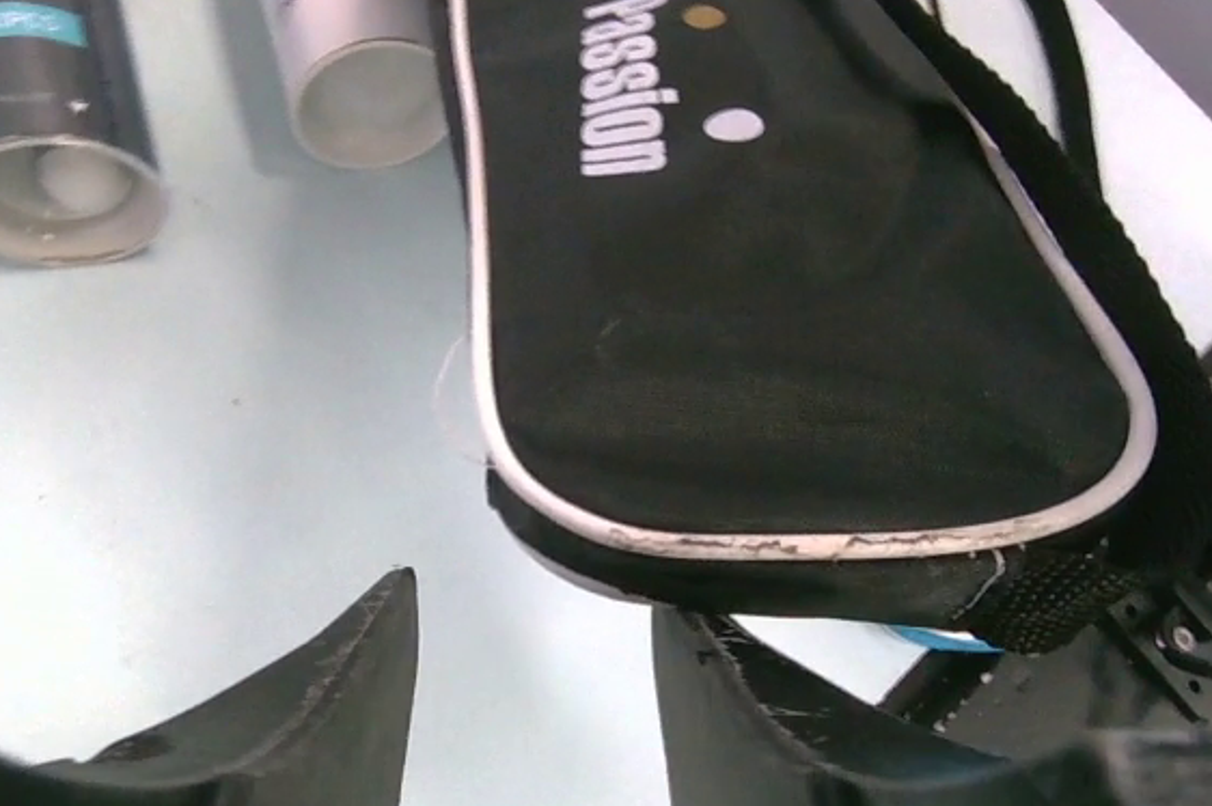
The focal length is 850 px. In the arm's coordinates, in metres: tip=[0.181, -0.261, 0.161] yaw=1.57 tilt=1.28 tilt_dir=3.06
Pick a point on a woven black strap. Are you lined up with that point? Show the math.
Woven black strap: pixel (1053, 602)
Going straight down, the gripper lands at: (536, 595)
Offset right in the picture ≈ 0.057 m
Offset up in the picture ≈ -0.012 m
Picture right, in the arm's axes = (cos(yaw), sin(yaw)) = (cos(1.57), sin(1.57)) = (0.001, 1.000)
Picture up, in the arm's axes = (-sin(yaw), cos(yaw)) = (-1.000, 0.001)
Move = offset right × picture right + offset up × picture up = 0.057 × (0.001, 1.000) + (-0.012) × (-1.000, 0.001) = (0.012, 0.057) m
New position = tip + move = (0.181, -0.261) + (0.012, 0.057) = (0.193, -0.204) m
Distance to move = √(0.012² + 0.057²) = 0.058 m
Lined up (within 0.02 m)? 0.058 ≥ 0.02, so no
